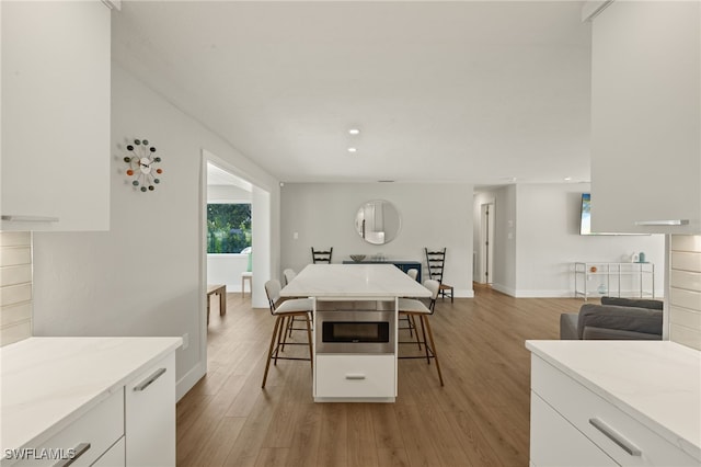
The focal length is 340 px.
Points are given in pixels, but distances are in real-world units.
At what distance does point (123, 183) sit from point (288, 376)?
210 cm

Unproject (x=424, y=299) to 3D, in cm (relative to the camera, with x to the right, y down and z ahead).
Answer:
(146, 131, 672)

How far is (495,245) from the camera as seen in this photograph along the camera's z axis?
26.3 feet

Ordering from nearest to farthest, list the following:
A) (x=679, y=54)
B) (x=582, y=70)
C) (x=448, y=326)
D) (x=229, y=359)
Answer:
(x=679, y=54) < (x=582, y=70) < (x=229, y=359) < (x=448, y=326)

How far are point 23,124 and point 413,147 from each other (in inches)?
137

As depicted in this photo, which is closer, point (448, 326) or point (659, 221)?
point (659, 221)

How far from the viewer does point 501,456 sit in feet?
6.59

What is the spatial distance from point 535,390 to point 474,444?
3.24 feet

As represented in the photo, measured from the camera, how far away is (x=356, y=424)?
2338 millimetres

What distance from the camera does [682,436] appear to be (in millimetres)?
759

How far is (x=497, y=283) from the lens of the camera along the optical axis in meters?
7.83

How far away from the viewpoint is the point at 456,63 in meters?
1.98

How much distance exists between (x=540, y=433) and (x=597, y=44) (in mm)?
1578

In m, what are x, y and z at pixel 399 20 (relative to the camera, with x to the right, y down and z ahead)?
(0.22, -0.97, 1.54)

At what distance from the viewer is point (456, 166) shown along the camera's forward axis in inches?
200

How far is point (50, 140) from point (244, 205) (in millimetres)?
6707

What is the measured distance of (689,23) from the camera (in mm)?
1015

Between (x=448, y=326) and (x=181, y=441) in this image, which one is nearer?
(x=181, y=441)

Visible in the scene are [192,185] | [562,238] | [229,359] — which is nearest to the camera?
[192,185]

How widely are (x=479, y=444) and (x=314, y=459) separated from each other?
40.2 inches

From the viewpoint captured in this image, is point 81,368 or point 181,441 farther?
point 181,441

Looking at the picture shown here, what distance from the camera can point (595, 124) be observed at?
1.36 m

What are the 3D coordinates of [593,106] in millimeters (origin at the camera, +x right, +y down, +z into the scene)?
(983, -513, 1376)
